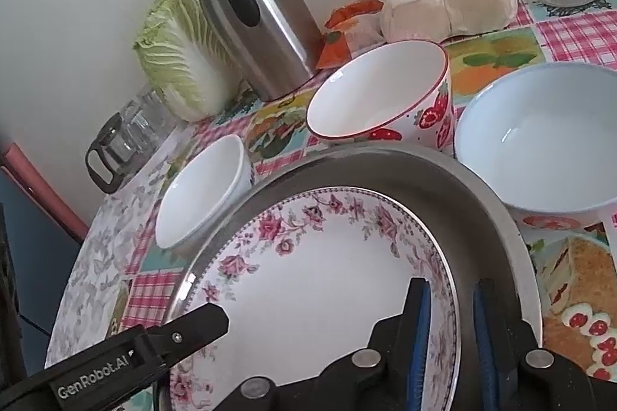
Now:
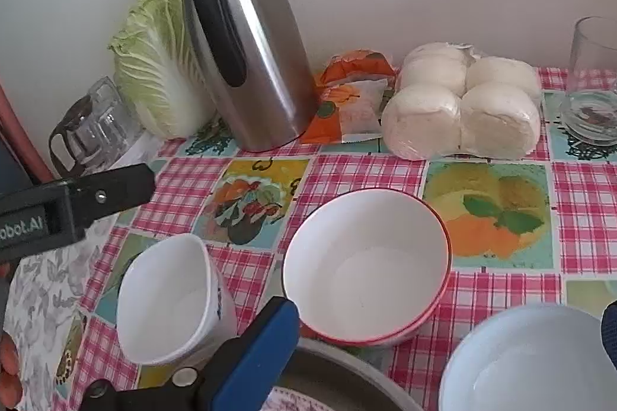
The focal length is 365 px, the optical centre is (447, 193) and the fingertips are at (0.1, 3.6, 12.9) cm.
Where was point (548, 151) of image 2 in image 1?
[531, 18]
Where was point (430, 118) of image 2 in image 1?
[418, 4]
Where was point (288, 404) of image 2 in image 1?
[311, 212]
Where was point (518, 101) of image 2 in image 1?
out of view
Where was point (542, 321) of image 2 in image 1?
[544, 77]
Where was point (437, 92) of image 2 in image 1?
out of view
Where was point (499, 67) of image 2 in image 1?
out of view
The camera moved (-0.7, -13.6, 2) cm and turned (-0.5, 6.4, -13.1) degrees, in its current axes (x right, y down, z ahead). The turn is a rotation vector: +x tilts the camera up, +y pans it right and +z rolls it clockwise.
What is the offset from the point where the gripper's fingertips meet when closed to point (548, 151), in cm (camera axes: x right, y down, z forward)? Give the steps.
In image 1: (531, 18)
Lens distortion: too large to triangulate
Depth by eye ≈ 36.0 cm
Right of the camera ≈ 10.3 cm
Down from the camera ≈ -4.3 cm
Offset = (right, down, depth) − fingertips = (10.3, -4.3, 36.0) − (0.1, 3.6, 12.9) = (10.2, -7.9, 23.1) cm
Is that point where the fingertips would close? no
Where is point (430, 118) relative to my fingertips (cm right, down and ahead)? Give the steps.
In image 1: (418, 4)
Lens distortion: too large to triangulate
Depth by eye ≈ 31.3 cm
Right of the camera = (x − centre x) × depth / focal length = (430 − 447) × 31.3 / 365 = -1.5 cm
Down from the camera = (y − centre y) × depth / focal length = (118 − 193) × 31.3 / 365 = -6.4 cm
Offset = (right, down, depth) − fingertips = (-1.5, -6.4, 31.3) − (0.1, 3.6, 12.9) = (-1.6, -10.0, 18.4) cm
Is that point where the fingertips would close? no
